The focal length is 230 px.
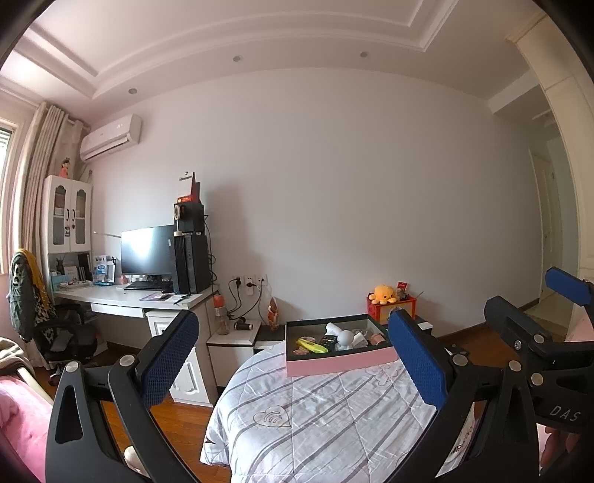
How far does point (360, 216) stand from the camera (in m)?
1.621

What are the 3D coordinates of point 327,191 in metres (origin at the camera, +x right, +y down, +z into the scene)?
(0.262, -0.387, 1.624)

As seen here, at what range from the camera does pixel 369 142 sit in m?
1.627

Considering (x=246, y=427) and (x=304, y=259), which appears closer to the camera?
(x=246, y=427)

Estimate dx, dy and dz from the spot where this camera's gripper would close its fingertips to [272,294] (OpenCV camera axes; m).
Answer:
(-0.134, 0.325, 1.488)

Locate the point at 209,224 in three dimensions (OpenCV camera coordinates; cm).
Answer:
(-60.8, -14.7, 162.7)

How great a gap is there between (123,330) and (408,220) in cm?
273.0

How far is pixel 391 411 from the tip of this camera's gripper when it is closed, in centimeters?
36.8

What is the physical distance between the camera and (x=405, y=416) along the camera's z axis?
0.915 ft

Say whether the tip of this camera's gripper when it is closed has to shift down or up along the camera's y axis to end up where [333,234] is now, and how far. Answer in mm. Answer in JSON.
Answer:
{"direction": "up", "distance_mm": 104}

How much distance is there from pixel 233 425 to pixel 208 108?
2107 mm

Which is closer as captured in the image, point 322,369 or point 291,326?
point 322,369

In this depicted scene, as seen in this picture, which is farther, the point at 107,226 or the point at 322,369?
the point at 107,226

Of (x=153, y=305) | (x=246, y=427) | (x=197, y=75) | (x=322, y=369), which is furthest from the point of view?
(x=197, y=75)

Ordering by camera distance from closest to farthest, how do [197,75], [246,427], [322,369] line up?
[246,427]
[322,369]
[197,75]

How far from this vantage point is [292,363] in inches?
18.75

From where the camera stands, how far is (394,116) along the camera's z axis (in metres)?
1.628

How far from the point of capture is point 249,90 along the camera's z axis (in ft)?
5.386

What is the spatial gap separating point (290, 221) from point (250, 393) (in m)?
1.310

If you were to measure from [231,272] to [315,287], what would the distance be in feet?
2.030

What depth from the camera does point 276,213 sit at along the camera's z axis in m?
1.623

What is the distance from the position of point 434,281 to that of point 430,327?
523 mm

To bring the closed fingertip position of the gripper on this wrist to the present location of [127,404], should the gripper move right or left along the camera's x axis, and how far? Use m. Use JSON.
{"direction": "left", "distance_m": 0.051}

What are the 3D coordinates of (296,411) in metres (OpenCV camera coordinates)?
(0.010, 0.311, 0.343)

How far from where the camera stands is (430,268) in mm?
1614

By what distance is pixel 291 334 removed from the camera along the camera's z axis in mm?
689

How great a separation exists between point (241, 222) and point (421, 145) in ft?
5.423
